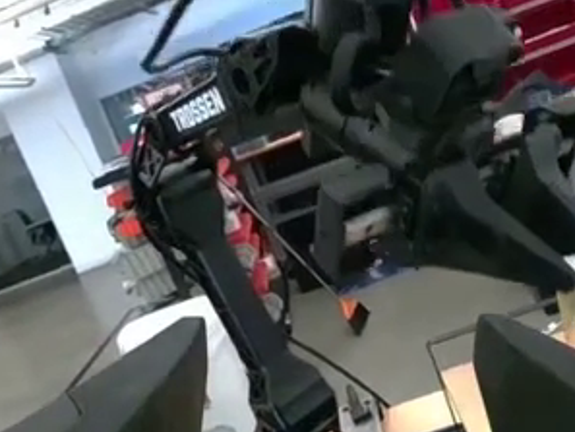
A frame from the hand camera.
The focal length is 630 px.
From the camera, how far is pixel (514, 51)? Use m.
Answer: 0.318
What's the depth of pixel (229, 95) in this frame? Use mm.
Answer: 460
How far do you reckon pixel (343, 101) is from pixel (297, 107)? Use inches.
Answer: 2.0
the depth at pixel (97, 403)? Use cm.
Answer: 7.0
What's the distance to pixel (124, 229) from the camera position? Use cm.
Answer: 268.4
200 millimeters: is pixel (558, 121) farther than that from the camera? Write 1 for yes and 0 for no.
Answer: 1
